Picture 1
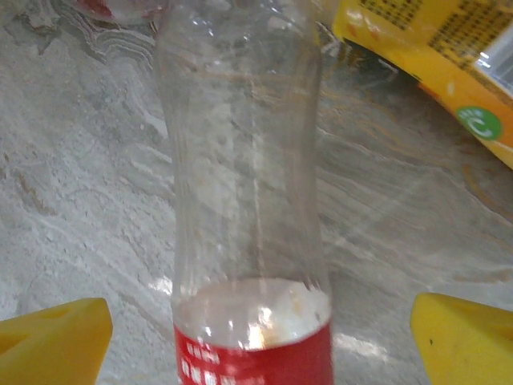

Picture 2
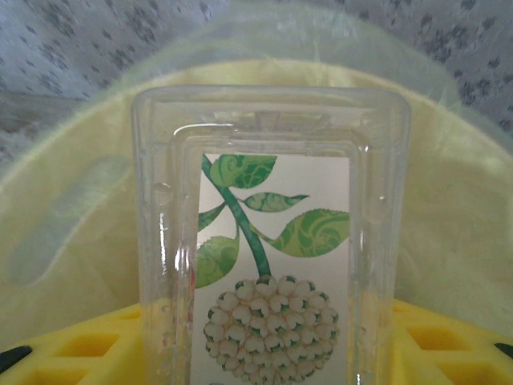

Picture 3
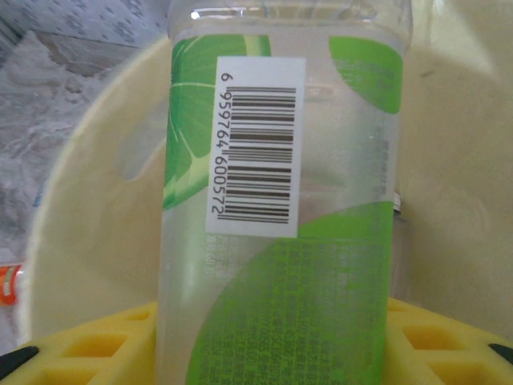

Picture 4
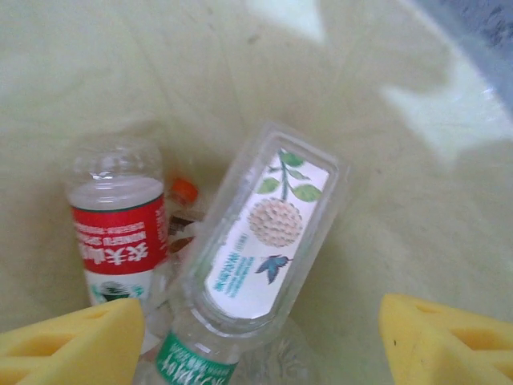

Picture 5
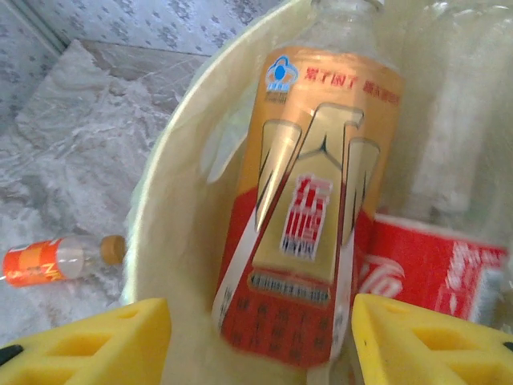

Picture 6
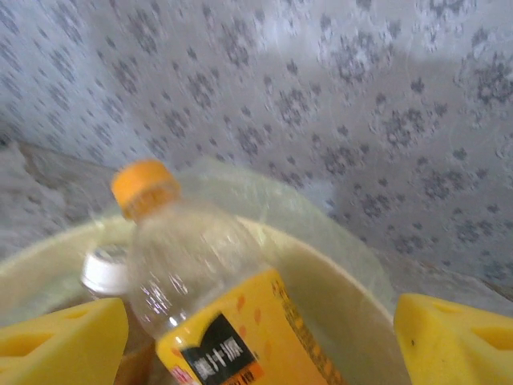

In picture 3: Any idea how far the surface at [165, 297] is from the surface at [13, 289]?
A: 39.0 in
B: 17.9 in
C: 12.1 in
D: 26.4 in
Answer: B: 17.9 in
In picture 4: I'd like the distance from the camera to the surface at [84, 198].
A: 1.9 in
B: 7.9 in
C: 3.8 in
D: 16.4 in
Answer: B: 7.9 in
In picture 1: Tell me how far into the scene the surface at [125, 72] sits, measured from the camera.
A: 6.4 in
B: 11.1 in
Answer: A: 6.4 in
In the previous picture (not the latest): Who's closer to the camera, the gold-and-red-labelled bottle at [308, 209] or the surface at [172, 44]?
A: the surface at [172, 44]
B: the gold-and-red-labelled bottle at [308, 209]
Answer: B: the gold-and-red-labelled bottle at [308, 209]
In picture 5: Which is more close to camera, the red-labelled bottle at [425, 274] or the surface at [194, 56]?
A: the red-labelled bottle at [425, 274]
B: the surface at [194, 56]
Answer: A: the red-labelled bottle at [425, 274]
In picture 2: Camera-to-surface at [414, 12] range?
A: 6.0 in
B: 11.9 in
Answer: B: 11.9 in
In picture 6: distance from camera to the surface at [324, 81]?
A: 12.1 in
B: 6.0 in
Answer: A: 12.1 in
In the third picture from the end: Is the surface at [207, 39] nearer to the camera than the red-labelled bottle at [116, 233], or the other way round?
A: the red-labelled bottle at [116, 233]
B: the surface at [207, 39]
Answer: B: the surface at [207, 39]
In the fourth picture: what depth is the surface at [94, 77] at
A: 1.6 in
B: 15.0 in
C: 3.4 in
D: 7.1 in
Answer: D: 7.1 in
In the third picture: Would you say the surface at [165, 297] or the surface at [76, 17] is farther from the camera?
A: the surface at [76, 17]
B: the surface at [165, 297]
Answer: A: the surface at [76, 17]
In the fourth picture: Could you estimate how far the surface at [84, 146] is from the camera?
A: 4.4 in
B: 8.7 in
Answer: B: 8.7 in
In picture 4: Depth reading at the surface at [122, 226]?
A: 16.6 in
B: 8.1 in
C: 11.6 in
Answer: B: 8.1 in
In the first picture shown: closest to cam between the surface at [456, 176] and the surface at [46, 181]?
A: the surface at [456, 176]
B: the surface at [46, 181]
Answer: A: the surface at [456, 176]
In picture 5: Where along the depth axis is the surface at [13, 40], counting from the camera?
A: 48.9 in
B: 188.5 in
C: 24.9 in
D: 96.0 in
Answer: C: 24.9 in
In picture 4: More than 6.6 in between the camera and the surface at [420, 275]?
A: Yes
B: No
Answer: B: No
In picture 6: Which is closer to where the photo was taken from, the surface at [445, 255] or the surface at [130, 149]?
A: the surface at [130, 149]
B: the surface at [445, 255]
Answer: B: the surface at [445, 255]
